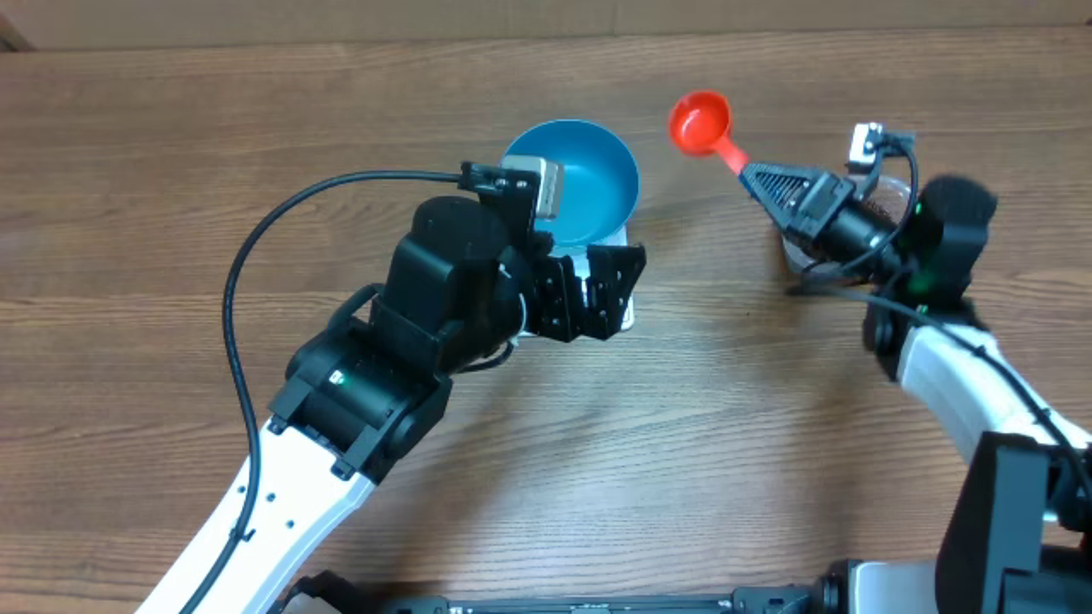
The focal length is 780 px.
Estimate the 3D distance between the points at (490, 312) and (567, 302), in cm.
5.7
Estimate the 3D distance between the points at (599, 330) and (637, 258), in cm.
6.9
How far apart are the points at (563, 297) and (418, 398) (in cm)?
14.1
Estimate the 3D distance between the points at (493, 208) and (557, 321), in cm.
11.6
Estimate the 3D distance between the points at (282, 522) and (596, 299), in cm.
25.4
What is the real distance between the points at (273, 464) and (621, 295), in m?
0.275
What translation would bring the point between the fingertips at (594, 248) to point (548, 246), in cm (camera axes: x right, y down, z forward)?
-3.8, -0.4, 2.9
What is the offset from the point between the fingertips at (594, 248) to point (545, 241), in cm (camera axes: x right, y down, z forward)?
-4.1, -0.8, 2.4
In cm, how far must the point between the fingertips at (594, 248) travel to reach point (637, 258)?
5.8
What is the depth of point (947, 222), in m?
0.615
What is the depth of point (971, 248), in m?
0.615
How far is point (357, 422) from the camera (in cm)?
43.3
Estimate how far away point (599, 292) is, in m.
0.548
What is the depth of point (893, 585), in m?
0.608
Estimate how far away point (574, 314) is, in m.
0.550
